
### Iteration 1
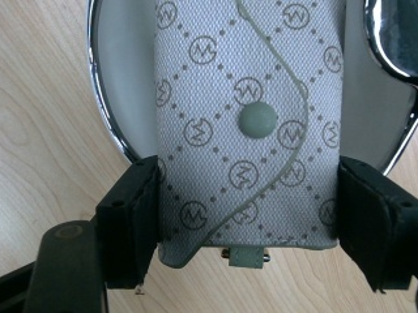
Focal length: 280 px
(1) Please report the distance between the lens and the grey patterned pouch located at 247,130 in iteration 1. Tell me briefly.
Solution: Looks like 3.2 inches.

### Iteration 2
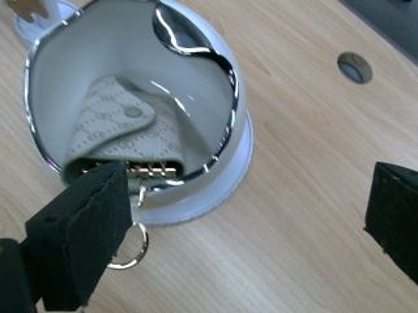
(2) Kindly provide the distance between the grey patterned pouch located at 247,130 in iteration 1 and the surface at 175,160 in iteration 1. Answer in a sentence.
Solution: I'd say 0.9 inches.
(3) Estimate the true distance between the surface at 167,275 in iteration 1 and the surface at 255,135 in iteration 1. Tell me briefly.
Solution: Just about 6.5 inches.
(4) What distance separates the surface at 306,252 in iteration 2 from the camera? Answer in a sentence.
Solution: The camera is 9.5 inches from the surface at 306,252 in iteration 2.
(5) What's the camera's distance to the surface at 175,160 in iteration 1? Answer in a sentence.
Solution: The depth is 3.3 inches.
